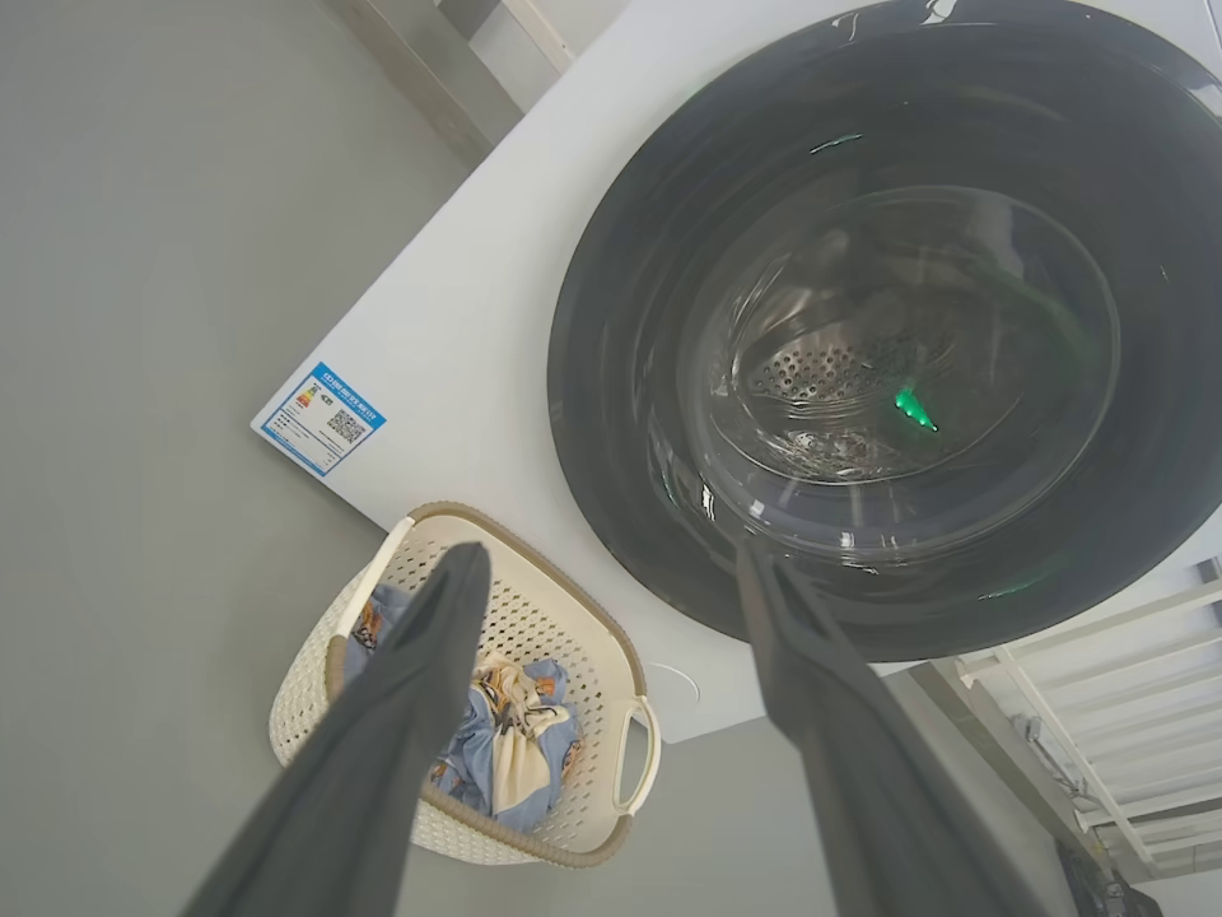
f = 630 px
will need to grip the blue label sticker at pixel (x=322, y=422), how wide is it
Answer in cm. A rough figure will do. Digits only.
6
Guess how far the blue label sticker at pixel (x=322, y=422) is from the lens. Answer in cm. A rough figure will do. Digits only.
52
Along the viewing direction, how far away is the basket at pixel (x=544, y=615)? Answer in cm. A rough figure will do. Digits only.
60
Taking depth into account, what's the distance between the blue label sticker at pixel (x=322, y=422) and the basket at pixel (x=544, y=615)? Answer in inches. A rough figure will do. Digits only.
10
